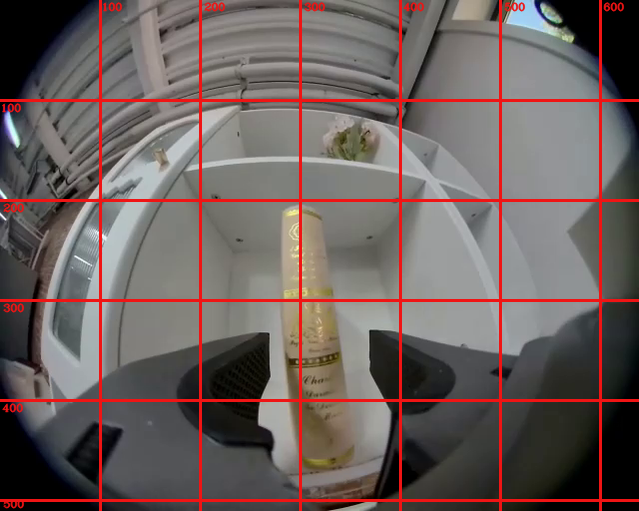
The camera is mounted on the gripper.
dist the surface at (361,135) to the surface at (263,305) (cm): 50.9
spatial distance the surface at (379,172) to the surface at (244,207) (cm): 23.6
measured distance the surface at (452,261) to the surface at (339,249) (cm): 27.5
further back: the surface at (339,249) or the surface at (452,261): surface at (339,249)
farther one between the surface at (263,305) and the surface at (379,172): surface at (263,305)
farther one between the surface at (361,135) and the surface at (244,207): surface at (361,135)
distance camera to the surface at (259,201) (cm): 23.8
